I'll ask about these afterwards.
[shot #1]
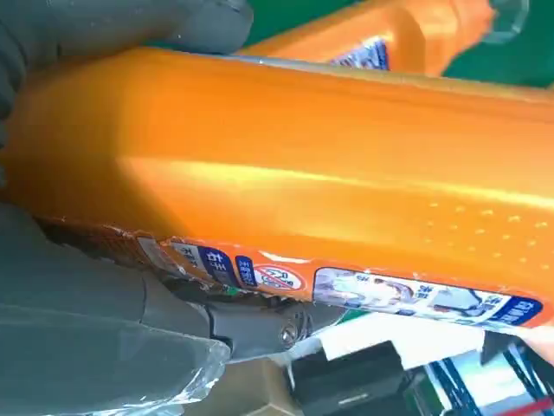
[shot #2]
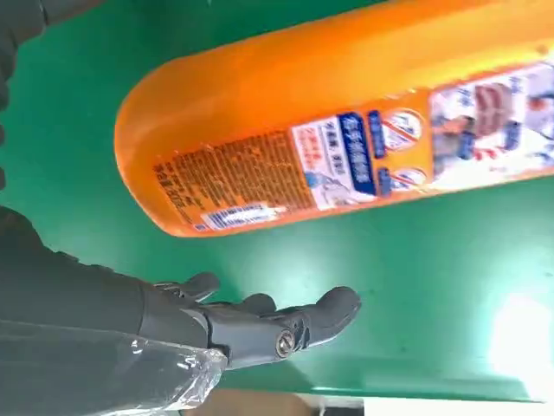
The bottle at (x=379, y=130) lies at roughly 14.1 cm from the camera.
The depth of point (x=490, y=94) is 13.0 cm.
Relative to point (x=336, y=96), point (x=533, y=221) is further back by 13.0 cm.
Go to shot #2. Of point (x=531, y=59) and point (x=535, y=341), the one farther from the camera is point (x=535, y=341).
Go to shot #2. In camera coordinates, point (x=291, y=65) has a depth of 13.9 cm.
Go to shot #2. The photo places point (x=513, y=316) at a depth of 37.0 cm.
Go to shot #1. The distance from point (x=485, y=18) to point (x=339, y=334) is 63.1 cm.
